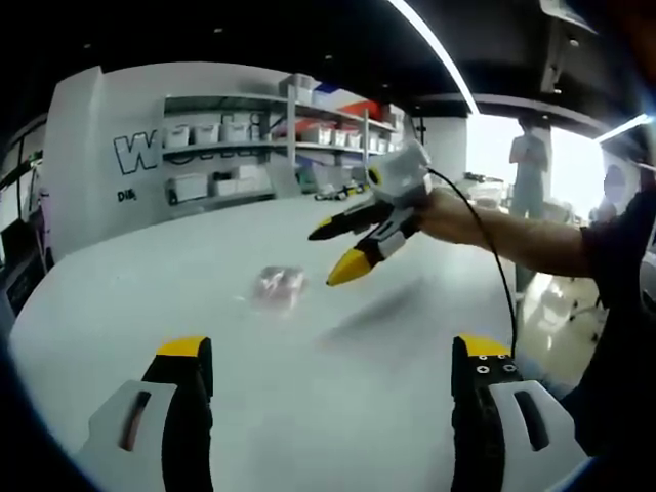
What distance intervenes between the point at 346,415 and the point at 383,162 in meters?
0.266

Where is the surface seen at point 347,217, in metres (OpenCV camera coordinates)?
(0.023, -0.042, 0.321)

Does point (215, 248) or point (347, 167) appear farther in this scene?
point (347, 167)

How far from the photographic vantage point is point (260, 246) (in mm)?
503

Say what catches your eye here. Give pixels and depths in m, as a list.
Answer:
- bag (279, 286): 0.330 m

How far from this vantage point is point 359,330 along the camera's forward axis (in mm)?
237

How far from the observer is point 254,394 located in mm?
150

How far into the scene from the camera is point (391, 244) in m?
0.227

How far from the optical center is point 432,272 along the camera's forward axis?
36.9 cm

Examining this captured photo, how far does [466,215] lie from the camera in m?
0.254

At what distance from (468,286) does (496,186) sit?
0.737 meters

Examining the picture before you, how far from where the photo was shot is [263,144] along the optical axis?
222.8 cm

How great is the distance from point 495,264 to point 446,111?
5862mm

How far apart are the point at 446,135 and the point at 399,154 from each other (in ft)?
19.337

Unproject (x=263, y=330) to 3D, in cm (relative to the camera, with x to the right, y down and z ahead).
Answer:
(-8.1, 10.0, 23.4)

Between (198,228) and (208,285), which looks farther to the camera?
(198,228)

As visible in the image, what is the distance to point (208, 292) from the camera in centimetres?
30.3

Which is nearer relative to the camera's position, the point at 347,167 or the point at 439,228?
the point at 439,228
